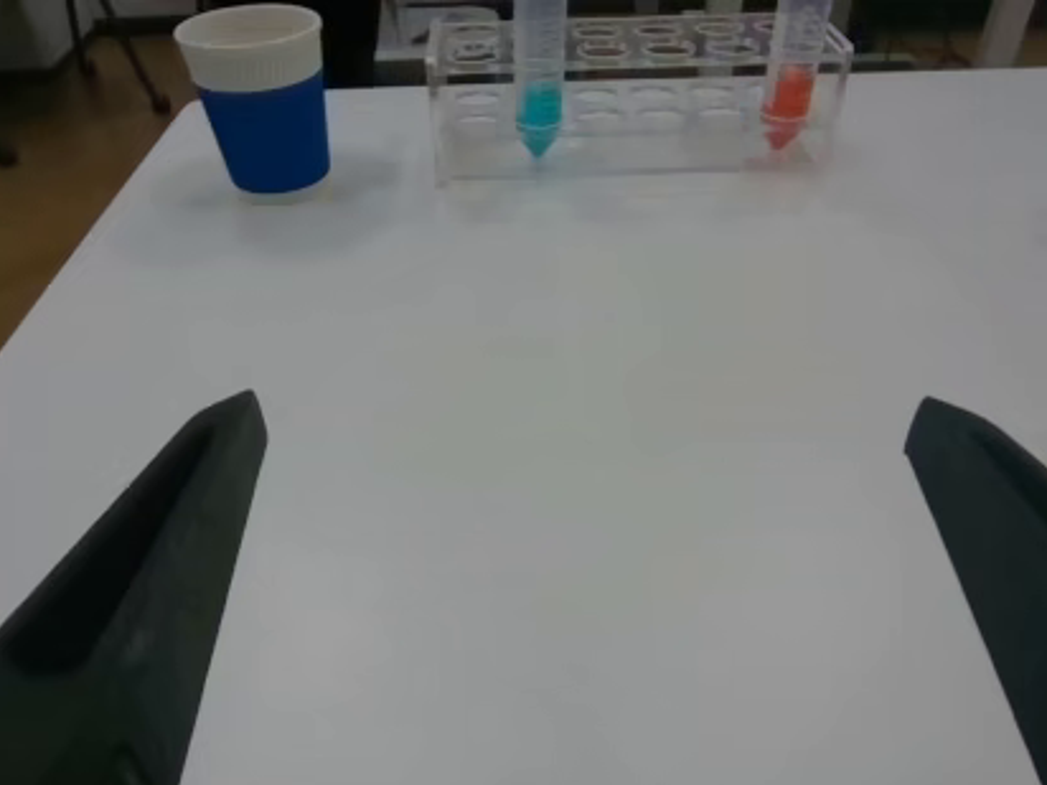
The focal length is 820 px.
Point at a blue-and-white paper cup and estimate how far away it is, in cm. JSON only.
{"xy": [250, 46], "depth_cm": 41.1}
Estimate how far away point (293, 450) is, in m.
0.330
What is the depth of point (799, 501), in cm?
30.4
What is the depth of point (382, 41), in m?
2.006
